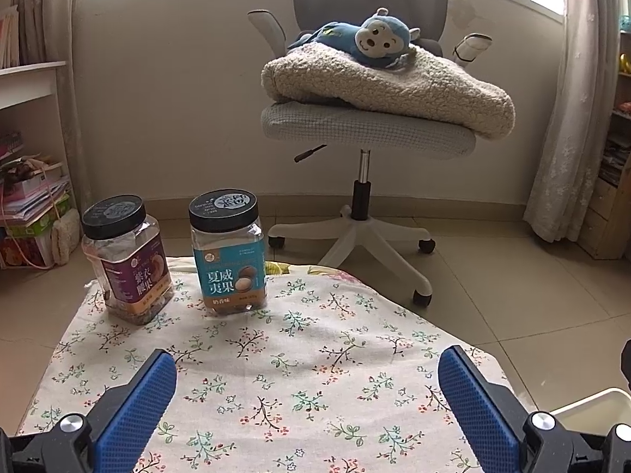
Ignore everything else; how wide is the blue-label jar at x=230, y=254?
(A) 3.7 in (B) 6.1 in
A
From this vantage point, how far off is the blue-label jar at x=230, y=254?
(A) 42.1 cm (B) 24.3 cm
A
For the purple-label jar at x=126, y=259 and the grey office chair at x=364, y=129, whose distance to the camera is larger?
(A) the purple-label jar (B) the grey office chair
B
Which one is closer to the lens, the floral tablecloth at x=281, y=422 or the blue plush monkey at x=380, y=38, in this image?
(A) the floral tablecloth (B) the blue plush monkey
A
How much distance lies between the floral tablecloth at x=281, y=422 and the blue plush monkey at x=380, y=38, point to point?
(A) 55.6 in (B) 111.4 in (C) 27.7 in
C
